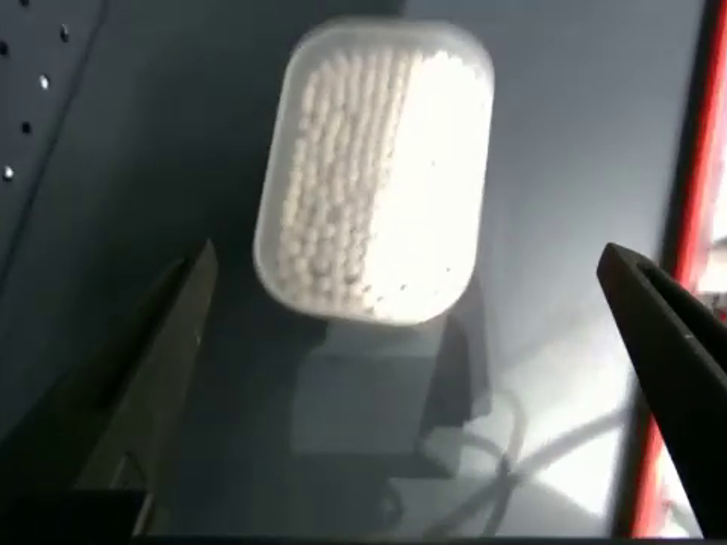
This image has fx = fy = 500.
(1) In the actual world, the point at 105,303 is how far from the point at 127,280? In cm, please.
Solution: 1.5
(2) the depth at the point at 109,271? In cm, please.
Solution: 23.2
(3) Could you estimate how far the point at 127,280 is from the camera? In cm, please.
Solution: 23.1
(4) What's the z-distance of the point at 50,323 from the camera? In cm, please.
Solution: 23.0
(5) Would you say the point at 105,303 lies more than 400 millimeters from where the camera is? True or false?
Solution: false
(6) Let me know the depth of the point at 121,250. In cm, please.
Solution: 23.1
